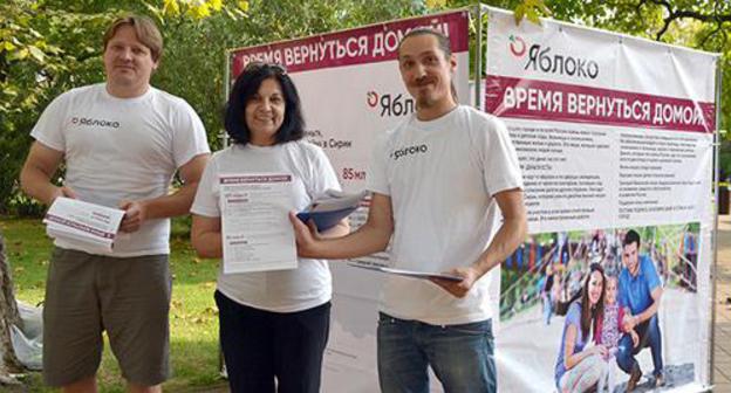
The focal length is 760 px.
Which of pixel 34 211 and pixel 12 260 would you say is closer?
pixel 12 260

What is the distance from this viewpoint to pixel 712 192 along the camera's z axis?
222 inches

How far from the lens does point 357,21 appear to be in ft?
42.7

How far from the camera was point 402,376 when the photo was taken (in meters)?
2.85

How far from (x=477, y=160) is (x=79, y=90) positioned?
186cm

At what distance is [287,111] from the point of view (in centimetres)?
297

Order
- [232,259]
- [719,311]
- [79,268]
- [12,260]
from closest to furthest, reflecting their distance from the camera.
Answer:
[232,259]
[79,268]
[719,311]
[12,260]

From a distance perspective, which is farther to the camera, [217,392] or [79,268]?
[217,392]

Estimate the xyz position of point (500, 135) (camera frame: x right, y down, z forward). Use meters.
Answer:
(0.48, -0.22, 2.70)

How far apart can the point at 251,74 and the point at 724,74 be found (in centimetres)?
1179

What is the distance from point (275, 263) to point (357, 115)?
73.6 inches

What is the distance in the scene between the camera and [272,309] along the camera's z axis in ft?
9.57

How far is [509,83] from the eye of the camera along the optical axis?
157 inches

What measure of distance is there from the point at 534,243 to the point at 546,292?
31 cm

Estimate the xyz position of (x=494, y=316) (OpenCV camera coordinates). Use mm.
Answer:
(686, 636, 4039)

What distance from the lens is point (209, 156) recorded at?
3.39m

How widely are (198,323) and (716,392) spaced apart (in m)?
4.74

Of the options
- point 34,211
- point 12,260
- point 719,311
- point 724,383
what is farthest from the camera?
point 34,211

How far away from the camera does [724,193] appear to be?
75.3ft

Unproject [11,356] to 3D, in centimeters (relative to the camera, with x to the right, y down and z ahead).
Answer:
(-257, 116, 553)

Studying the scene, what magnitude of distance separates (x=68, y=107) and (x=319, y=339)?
59.3 inches

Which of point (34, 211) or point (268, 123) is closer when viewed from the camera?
point (268, 123)

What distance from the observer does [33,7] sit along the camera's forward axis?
8.74m
